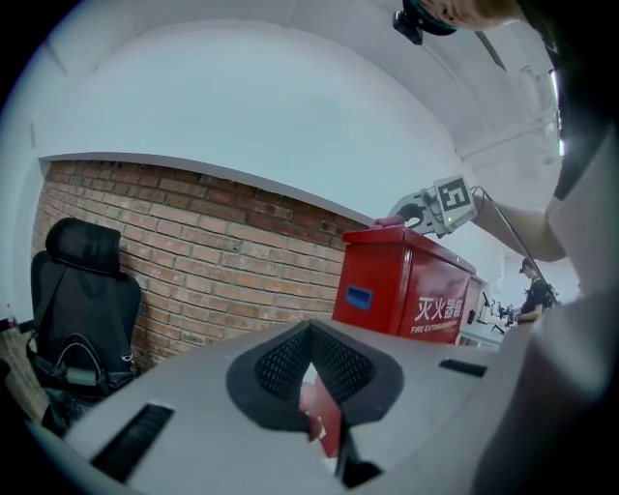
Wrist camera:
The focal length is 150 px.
[request] How far back from the lens is the spot at column 212, row 145? Use centimetres. Roughly is fine.
[reply] 38
[request] From the camera, how far is the spot at column 210, row 260? Use centimetres. Roughly is fine.
[reply] 49
[request] Which is closest to the camera between the spot at column 304, row 149 and the spot at column 416, row 159?
[reply] spot at column 304, row 149
[request] More than 40 cm between the camera and the spot at column 249, row 280? (yes/no)
[reply] Yes.
